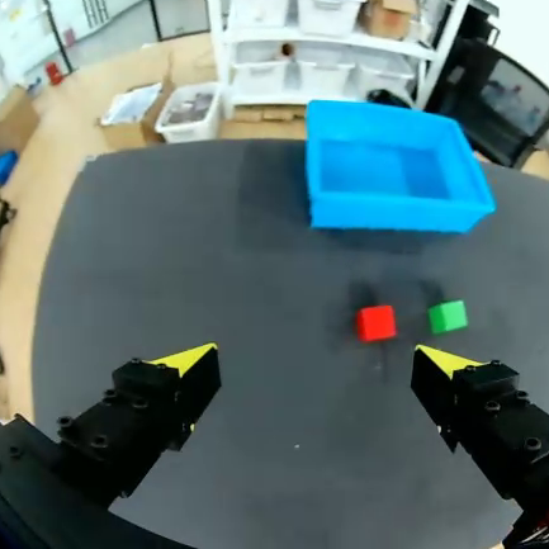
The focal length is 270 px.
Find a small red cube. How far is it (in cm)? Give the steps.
Location: (375, 320)
Opposite edges: (374, 307), (377, 339)
Size in the image = √((377 − 374)² + (339 − 307)²) = 32 px
True size ≈ 3.1 cm
Depth = focal length × true size / size in the image = 270 × 3.1 / 32 = 26.2 cm
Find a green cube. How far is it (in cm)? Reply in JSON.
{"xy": [446, 317], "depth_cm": 25.7}
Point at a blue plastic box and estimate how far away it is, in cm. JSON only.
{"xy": [389, 167], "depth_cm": 37.0}
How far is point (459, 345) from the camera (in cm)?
27.3
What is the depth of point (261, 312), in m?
0.269
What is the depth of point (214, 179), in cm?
33.2
